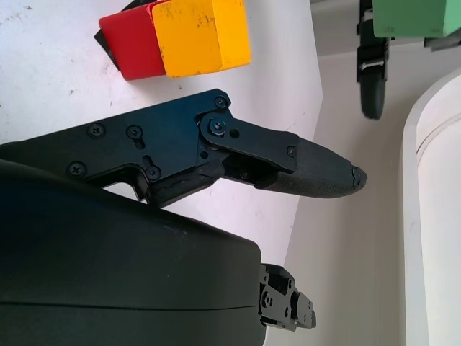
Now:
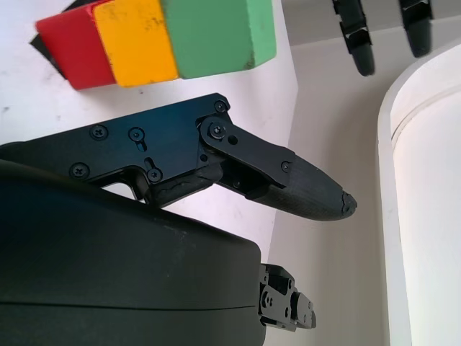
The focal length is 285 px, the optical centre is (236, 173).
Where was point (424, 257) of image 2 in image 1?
[447, 275]
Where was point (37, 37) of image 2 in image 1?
[99, 32]
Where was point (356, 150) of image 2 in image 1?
[379, 162]
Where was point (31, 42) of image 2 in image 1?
[94, 36]
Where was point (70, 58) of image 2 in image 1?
[125, 51]
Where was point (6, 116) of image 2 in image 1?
[71, 98]
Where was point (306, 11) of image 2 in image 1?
[334, 23]
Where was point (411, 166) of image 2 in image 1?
[436, 181]
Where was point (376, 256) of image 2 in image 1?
[395, 270]
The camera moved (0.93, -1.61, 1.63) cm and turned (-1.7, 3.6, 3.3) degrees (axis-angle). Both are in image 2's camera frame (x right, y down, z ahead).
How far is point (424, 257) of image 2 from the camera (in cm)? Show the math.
Same point in image 1: (447, 275)
Lens distortion: small
Without the rotation = (447, 275) rotated by (1.7, -3.6, -3.3) degrees = (424, 250)
Parallax in y = 250 - 257 = -7 px, too small to triangulate
Estimated depth ~ 88.1 cm
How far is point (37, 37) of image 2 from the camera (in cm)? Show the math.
Same point in image 1: (99, 32)
Lens distortion: small
Without the rotation = (99, 32) rotated by (1.7, -3.6, -3.3) degrees = (65, 25)
Parallax in x = 65 - 37 = 28 px
Pixels from centre = 65 - 236 = -171 px
Depth = (focal length * move right - pixels from centre * move ahead) / parallax = (285 * 0.93 - (-171) * 1.63) / 28 = (265.05 - (-278.73)) / 28 = 543.78 / 28 = 19.4 cm
